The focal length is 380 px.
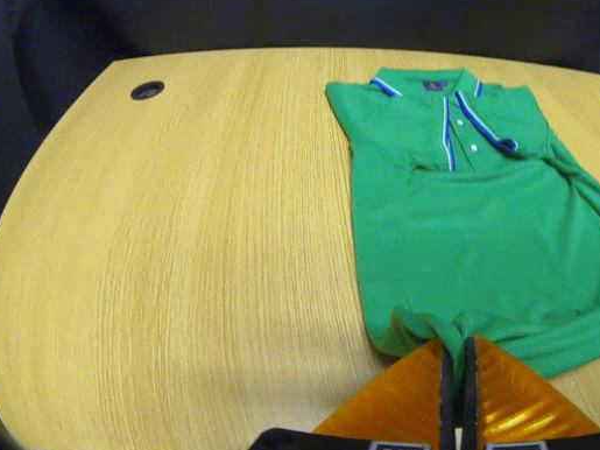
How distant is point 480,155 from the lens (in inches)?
14.02

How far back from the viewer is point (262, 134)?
1.353 ft

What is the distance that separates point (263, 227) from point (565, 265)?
0.858 feet

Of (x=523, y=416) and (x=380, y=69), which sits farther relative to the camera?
(x=380, y=69)

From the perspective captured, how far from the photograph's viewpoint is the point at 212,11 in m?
0.533

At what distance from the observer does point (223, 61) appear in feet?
1.869

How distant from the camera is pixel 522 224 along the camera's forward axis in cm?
29.0

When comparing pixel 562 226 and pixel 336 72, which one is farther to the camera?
pixel 336 72

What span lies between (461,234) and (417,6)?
18.83 inches

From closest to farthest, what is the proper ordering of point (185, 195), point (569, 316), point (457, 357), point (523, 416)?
1. point (523, 416)
2. point (457, 357)
3. point (569, 316)
4. point (185, 195)

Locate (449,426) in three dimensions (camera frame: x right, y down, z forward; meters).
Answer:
(0.033, 0.063, 0.082)

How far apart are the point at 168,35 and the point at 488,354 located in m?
0.699

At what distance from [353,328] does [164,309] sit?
0.146 metres

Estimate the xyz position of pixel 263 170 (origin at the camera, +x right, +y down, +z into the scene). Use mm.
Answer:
(-38, -58, 369)

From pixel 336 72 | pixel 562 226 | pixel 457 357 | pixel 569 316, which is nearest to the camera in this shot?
pixel 457 357

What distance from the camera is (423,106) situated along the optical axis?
426 mm

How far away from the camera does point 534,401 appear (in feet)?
0.270

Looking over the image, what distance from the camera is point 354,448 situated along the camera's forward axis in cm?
7.3

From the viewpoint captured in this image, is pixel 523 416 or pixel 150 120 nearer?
pixel 523 416

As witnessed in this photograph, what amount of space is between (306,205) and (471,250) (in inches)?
5.86

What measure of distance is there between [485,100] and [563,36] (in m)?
0.321

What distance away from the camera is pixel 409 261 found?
279mm

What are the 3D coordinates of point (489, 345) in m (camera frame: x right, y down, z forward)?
(0.070, 0.057, 0.127)
